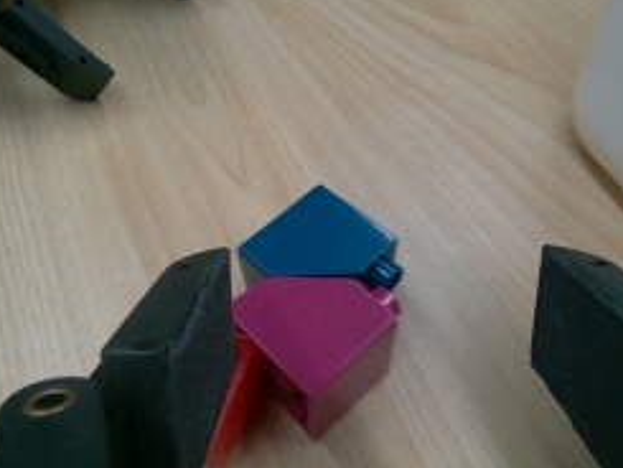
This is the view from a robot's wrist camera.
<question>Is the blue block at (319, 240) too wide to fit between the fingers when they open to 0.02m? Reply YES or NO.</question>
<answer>YES.</answer>
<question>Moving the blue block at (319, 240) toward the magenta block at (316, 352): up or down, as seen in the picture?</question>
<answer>Down.</answer>
